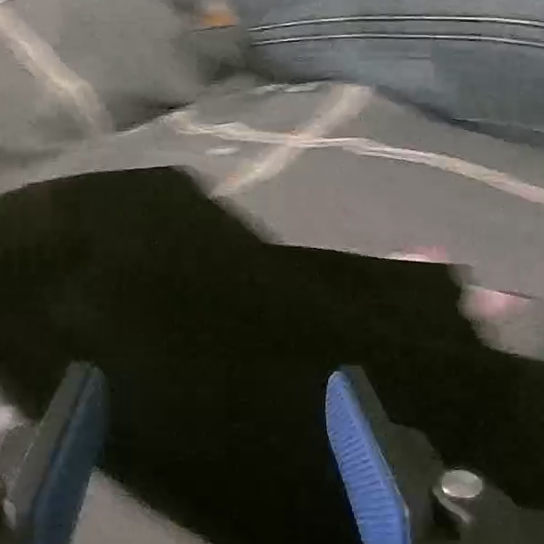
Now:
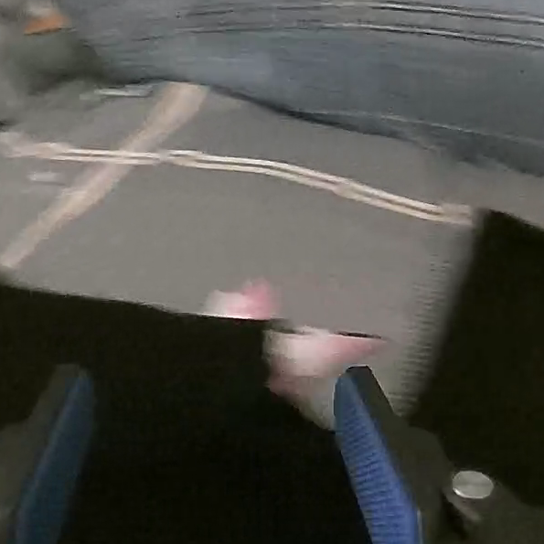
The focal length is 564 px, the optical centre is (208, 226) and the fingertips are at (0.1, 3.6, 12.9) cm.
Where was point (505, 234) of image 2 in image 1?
out of view
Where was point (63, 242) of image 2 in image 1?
[246, 204]
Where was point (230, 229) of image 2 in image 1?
[403, 204]
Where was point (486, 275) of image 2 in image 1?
out of view
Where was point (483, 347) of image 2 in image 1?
out of view
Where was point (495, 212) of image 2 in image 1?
out of view
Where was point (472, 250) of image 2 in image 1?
out of view
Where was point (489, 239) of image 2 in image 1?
out of view
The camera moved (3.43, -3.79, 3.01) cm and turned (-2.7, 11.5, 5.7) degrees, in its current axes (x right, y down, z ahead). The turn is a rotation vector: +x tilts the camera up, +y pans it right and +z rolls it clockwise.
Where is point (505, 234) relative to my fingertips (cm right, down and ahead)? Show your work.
Match in image 1: out of view, so can't triangulate
Estimated depth ≈ 25.8 cm
Right of the camera ≈ 15.0 cm
Down from the camera ≈ 0.4 cm
Offset = (right, down, depth) − fingertips = (15.0, 0.4, 25.8) − (0.1, 3.6, 12.9) = (14.9, -3.2, 12.9) cm
Would the fingertips close on that exact spot? no
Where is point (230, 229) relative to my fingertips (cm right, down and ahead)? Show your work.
Match in image 1: (403, 204)
Lens distortion: small
With the camera's turn undone = (403, 204) rotated by (2.7, -11.5, -5.7) degrees = (279, 166)
Parallax in y = 166 − 229 = -63 px
Pixels from centre = 166 − 226 = -60 px
Depth = (focal length × move down − pixels from centre × move ahead) ÷ parallax = (564 × (-3.79) − (-60) × 3.01) ÷ (-63) = (-2137.56 − (-180.6)) ÷ (-63) = -1956.96 ÷ (-63) = 31.1 cm
Right of the camera = (x − centre x) × depth ÷ focal length = (230 − 208) × 31.1 ÷ 564 = 1.2 cm
Down from the camera = (y − centre y) × depth ÷ focal length = (229 − 226) × 31.1 ÷ 564 = 0.2 cm
Offset = (right, down, depth) − fingertips = (1.2, 0.2, 31.1) − (0.1, 3.6, 12.9) = (1.1, -3.4, 18.2) cm
Would the fingertips close on that exact spot? no
